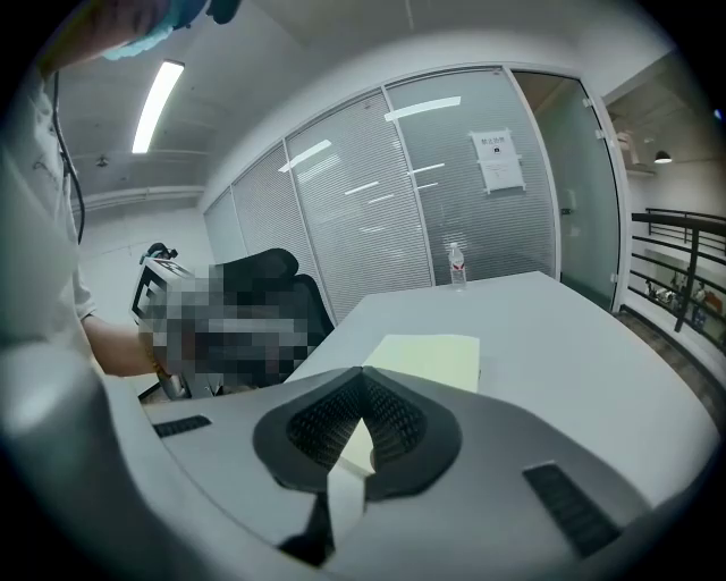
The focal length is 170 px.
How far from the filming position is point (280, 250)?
67.1 cm

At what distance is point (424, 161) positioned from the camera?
1061 millimetres

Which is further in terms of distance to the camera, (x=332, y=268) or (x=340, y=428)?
(x=332, y=268)

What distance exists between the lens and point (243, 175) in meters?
1.603

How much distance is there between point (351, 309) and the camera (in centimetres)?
169.5

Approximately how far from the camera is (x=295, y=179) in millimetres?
1425

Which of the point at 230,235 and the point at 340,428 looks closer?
the point at 340,428

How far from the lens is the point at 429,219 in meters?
1.195

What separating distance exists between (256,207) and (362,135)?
1370mm

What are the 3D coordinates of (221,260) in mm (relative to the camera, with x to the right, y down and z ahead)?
(-2267, -425, 2229)

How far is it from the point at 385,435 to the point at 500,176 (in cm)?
152.5

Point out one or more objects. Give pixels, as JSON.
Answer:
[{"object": "folder", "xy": [430, 360]}, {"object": "water bottle", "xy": [456, 267]}]

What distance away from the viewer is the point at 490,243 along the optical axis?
1090mm

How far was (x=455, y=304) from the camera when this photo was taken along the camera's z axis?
0.637 meters

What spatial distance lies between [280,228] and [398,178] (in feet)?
4.128

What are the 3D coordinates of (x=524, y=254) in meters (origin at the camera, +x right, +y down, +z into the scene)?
(1.198, -0.246, 1.011)

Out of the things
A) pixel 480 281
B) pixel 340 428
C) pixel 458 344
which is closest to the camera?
pixel 340 428

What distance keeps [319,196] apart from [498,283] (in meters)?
1.495
